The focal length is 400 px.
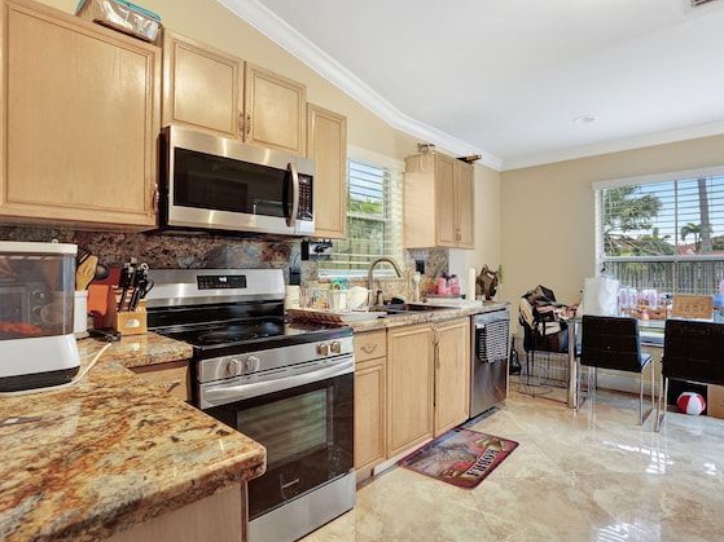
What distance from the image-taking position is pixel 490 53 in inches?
107

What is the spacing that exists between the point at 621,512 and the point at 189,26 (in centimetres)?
340

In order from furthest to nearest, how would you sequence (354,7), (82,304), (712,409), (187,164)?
(712,409) → (354,7) → (187,164) → (82,304)

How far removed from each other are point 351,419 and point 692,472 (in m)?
2.15

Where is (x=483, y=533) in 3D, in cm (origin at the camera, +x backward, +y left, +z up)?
(-188, -58, -125)

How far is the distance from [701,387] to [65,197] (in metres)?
4.81

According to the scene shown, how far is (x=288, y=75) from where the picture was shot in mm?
2685

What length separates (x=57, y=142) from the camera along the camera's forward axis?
1507mm

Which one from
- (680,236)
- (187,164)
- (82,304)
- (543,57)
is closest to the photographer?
(82,304)

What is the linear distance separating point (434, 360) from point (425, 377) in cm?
14

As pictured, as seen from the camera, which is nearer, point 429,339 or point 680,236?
point 429,339

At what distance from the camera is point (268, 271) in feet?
7.87

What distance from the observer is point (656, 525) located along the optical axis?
6.25 feet

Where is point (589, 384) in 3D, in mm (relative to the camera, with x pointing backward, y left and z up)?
(-3888, -2247, -1121)

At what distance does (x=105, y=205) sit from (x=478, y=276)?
3852 mm

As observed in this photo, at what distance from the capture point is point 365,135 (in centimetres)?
331

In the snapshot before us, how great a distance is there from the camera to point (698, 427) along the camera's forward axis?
311 centimetres

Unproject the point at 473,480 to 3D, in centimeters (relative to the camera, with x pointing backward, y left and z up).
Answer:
(-235, -66, -124)

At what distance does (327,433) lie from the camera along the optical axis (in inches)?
77.4

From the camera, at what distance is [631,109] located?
3.48 metres

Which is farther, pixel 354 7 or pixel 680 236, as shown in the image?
pixel 680 236

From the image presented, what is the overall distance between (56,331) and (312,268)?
1797 mm

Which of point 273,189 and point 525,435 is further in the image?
point 525,435
